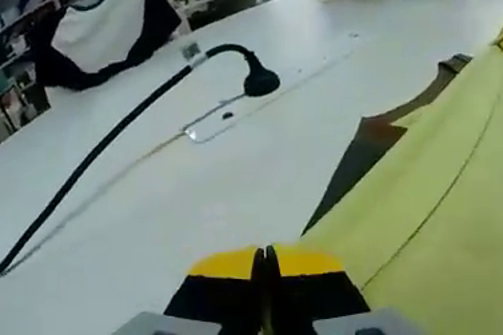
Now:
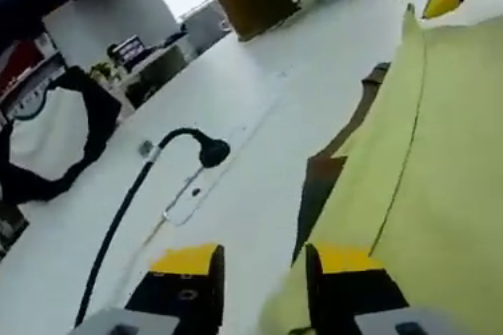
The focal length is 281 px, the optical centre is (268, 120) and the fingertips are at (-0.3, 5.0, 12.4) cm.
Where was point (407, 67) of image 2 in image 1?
[489, 69]
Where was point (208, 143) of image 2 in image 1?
[259, 71]
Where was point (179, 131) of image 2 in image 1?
[232, 47]
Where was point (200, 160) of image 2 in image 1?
[244, 86]
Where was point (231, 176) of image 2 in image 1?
[272, 111]
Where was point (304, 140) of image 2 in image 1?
[361, 100]
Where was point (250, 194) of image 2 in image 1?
[286, 134]
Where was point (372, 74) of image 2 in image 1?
[451, 60]
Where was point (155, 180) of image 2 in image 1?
[187, 92]
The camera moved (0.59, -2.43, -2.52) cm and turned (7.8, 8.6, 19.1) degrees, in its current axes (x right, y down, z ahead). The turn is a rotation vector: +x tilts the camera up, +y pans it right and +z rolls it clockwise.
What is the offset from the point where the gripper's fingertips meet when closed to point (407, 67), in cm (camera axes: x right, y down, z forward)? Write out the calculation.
Same point in image 1: (489, 69)
Lens distortion: too large to triangulate
Estimated depth ≈ 25.4 cm
Right of the camera ≈ 13.9 cm
Down from the camera ≈ -5.3 cm
From the fingertips = (right, down, depth) - fingertips = (13.9, -5.3, 25.4) - (-0.3, 5.0, 12.4) = (14.2, -10.3, 13.0) cm
Would the fingertips close on that exact spot? no
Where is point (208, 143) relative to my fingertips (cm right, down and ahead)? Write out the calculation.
Same point in image 1: (259, 71)
Lens distortion: small
Without the rotation = (259, 71) rotated by (-7.8, -8.6, -19.1) degrees = (208, 121)
Shift in y = 121 - 143 = -22 px
Pixels from centre = 121 - 120 = 1 px
Depth = (focal length × move down - pixels from centre × move ahead) / shift = (281 × (-2.43) - 1 × (-2.52)) / (-22) = (-682.83 - (-2.52)) / (-22) = -680.31 / (-22) = 30.9 cm
Right of the camera = (x - centre x) × depth / focal length = (208 - 268) × 30.9 / 281 = -6.6 cm
Down from the camera = (y - centre y) × depth / focal length = (143 - 120) × 30.9 / 281 = 2.5 cm
From the fingertips = (right, down, depth) - fingertips = (-6.6, 2.5, 30.9) - (-0.3, 5.0, 12.4) = (-6.3, -2.5, 18.5) cm
Would the fingertips close on that exact spot? no
